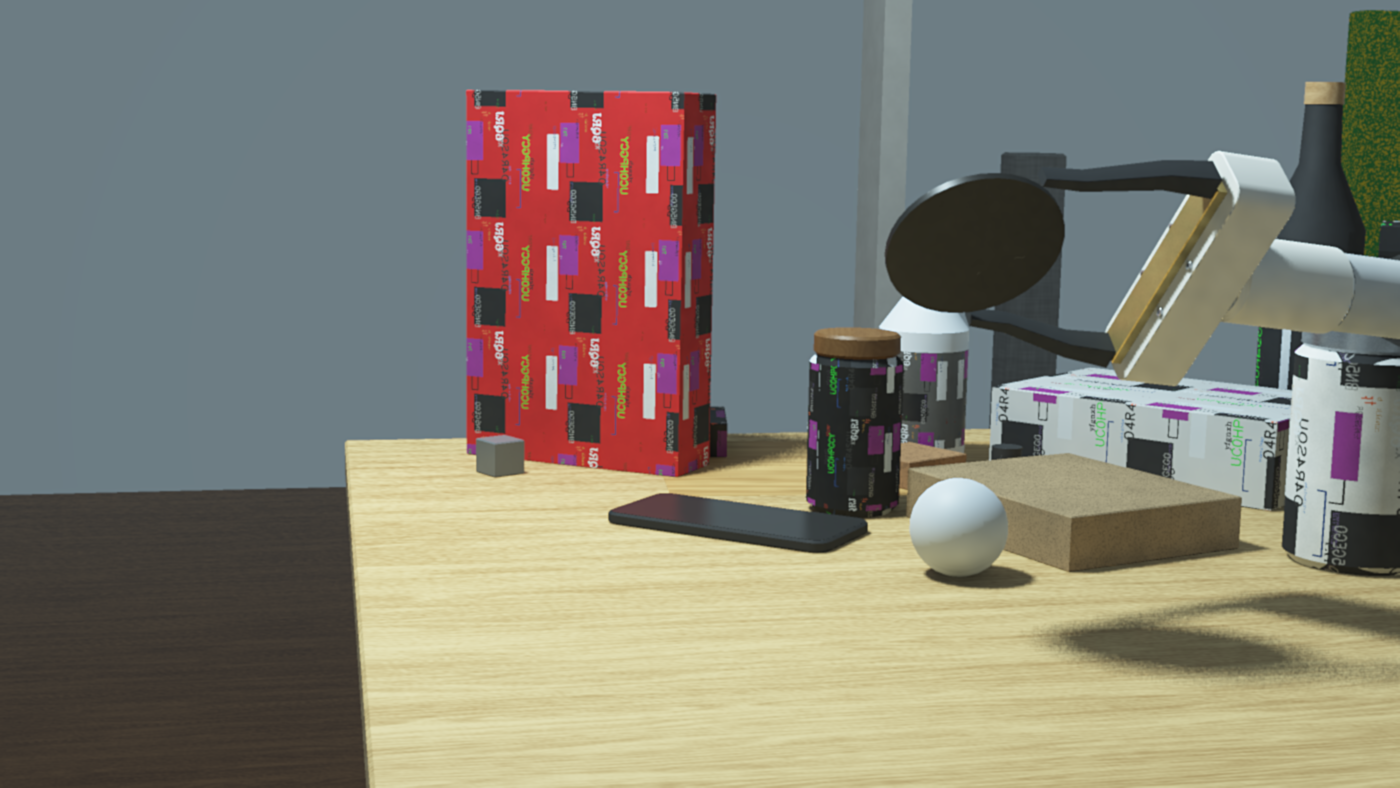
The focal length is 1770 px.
Query: Camera-to-phone at (740, 522) range? A rough figure will do. Reply in plain English.
Result: The photo places the phone at (740, 522) at a depth of 1.1 m.
Query: How much distance separates the camera from the box at (591, 275)? A rough figure will do. Reply in plain English.
Result: Relative to the camera, the box at (591, 275) sits at a depth of 1.3 m.
Query: Tell me the distance from the camera to the coaster at (974, 243). A rough figure will do. Reply in plain English.
Result: The scene depth at the coaster at (974, 243) is 0.9 m.
